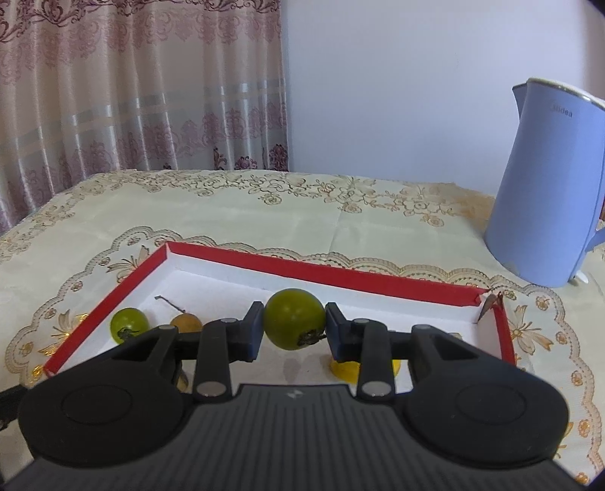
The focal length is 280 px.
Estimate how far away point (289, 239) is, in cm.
33.1
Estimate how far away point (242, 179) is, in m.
0.492
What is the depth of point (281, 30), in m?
0.962
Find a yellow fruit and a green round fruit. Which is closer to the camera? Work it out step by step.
Yellow fruit: at (347, 370), depth ≈ 16.9 cm
Green round fruit: at (295, 316), depth ≈ 12.2 cm
Compare the depths: 12.2 < 16.9
Closer to the camera: green round fruit
